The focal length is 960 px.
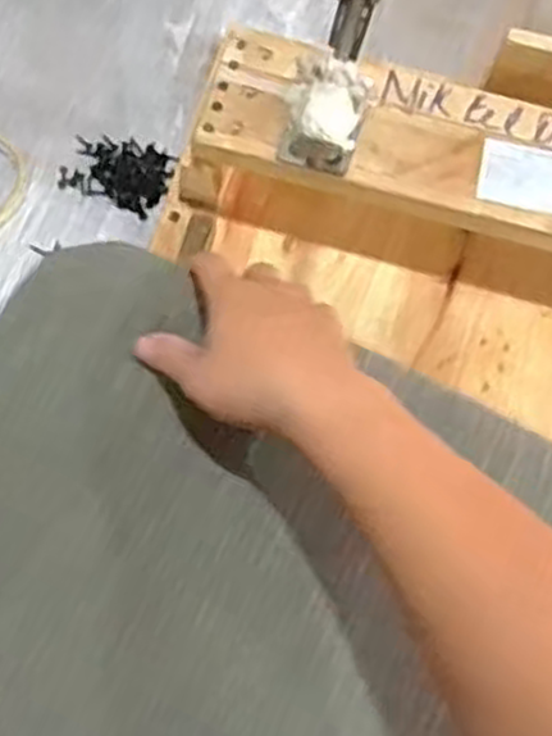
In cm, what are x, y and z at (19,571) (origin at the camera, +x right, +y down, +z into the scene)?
(-14.1, 11.1, 52.0)

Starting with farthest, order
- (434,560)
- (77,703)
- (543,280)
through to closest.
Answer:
1. (543,280)
2. (77,703)
3. (434,560)

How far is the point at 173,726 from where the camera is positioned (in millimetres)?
503

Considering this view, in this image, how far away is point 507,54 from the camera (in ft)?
2.45

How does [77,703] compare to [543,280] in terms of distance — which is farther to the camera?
[543,280]

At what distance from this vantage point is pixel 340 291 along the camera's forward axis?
0.75 m

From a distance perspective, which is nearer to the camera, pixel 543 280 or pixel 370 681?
pixel 370 681

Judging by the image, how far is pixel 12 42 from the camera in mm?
815

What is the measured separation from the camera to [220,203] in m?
0.77

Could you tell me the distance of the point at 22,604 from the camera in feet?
1.69

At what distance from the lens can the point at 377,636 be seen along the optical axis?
1.728ft

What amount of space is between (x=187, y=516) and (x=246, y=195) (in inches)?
12.79

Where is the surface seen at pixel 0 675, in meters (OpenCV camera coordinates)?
(-0.147, 0.163, 0.505)

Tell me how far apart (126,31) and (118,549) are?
1.656 feet

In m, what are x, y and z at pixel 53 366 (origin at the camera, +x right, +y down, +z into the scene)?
(-0.132, -0.001, 0.557)

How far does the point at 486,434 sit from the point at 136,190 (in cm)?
35.8

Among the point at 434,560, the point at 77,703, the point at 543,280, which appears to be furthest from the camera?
the point at 543,280

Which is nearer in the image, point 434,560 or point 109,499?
point 434,560

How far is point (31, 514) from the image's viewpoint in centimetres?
52.7

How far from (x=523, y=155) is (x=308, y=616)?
371mm

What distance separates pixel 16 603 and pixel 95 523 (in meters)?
0.06

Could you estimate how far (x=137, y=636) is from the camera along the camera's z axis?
20.32 inches

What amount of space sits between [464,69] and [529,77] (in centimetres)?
11.5
